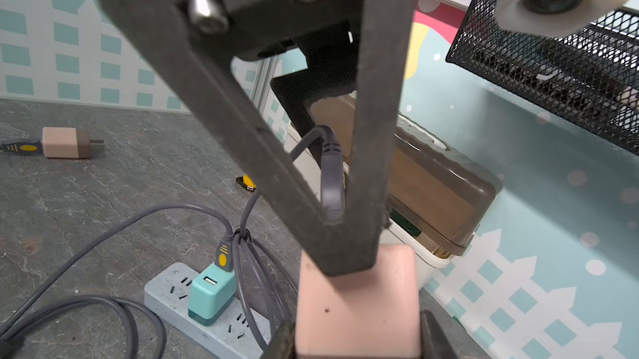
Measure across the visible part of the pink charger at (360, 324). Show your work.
True span: about 4.0 cm
Edges: (295, 327), (420, 323)
Apparent span = sqrt((420 - 295)^2 + (327 - 323)^2) = 125 px
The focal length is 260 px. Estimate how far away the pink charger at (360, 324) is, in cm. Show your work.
Depth = focal length * true span / apparent span = 260 * 4.0 / 125 = 8.3 cm
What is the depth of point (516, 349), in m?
0.447
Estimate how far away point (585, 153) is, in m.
0.371
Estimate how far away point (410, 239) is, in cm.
33.1
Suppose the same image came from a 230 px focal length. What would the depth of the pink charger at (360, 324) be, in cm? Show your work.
Depth = focal length * true span / apparent span = 230 * 4.0 / 125 = 7.4 cm
